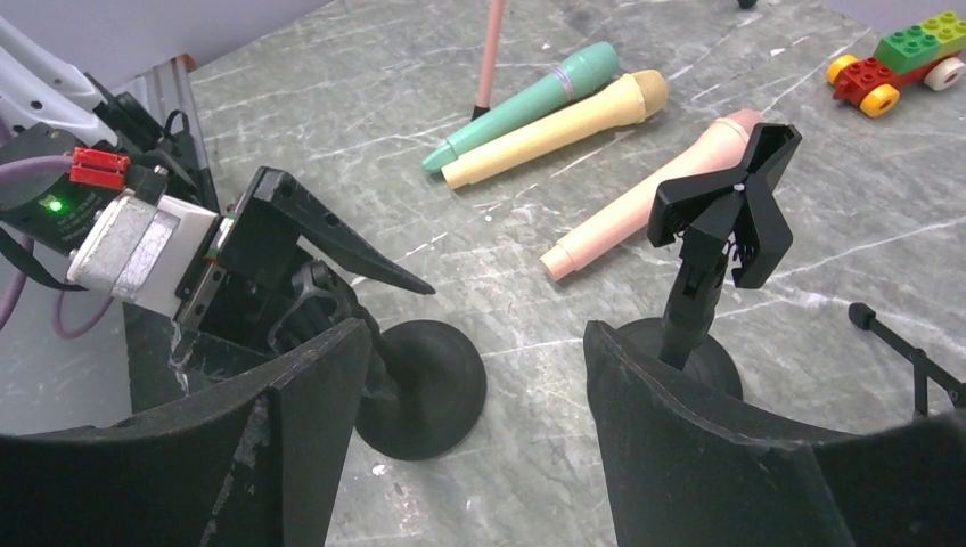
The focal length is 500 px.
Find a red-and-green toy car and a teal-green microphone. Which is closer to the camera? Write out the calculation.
Red-and-green toy car: pixel (914, 57), depth ~ 42.7 cm
Teal-green microphone: pixel (584, 71), depth ~ 50.9 cm
Depths: 42.7 < 50.9
Closer to the camera: red-and-green toy car
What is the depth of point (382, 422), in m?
0.390
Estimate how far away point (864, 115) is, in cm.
45.9
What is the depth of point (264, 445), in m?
0.085
